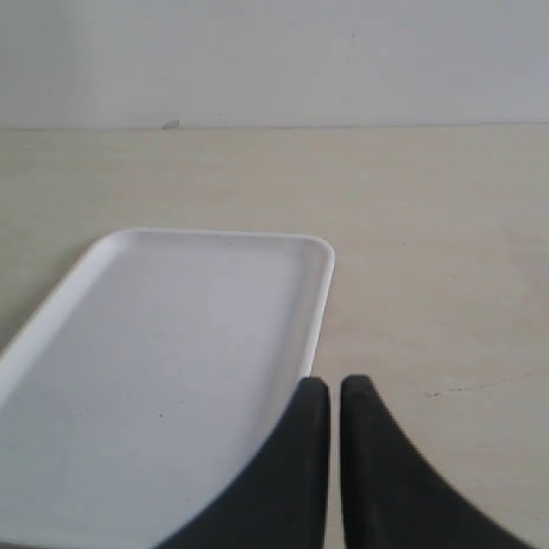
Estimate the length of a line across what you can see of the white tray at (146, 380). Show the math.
True size ≈ 27.4 cm
Opposite edges: (13, 544), (267, 234)
Apparent size = √((267 - 13)² + (544 - 234)²) = 401 px
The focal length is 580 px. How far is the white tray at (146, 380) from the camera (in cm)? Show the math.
Depth = focal length × true size / apparent size = 580 × 27.4 / 401 = 39.6 cm
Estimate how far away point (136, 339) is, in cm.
40.3
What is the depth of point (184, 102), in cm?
68.0
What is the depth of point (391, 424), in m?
0.09
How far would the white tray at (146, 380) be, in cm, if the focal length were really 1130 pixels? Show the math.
Depth = focal length × true size / apparent size = 1130 × 27.4 / 401 = 77.2 cm
